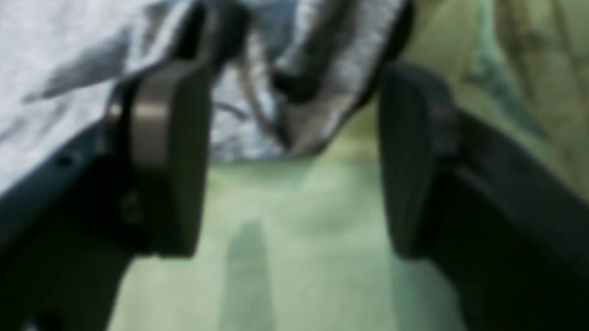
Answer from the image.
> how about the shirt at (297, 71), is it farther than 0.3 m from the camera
No
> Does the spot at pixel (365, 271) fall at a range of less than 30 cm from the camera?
Yes
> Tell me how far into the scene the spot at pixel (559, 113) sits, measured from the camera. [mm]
132 mm
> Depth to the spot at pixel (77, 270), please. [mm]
76 mm
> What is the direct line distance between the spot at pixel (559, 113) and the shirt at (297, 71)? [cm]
7.9 cm
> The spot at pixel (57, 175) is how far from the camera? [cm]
7.7 cm
